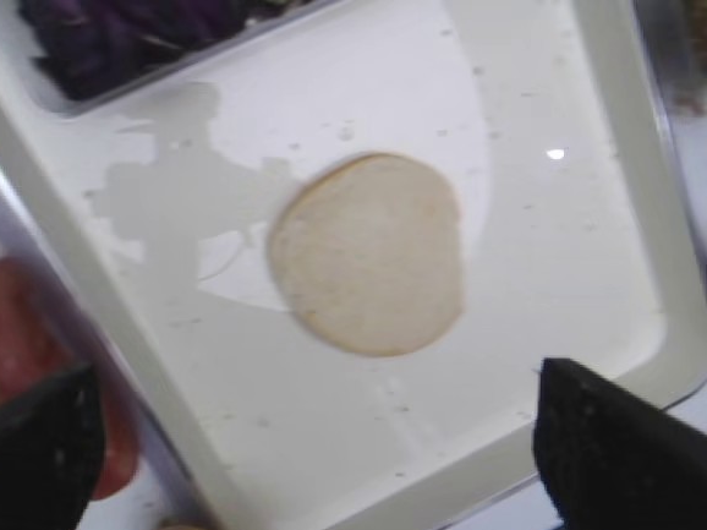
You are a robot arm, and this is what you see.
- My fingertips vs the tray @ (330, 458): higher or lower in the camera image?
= higher
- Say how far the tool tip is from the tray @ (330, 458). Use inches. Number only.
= 7
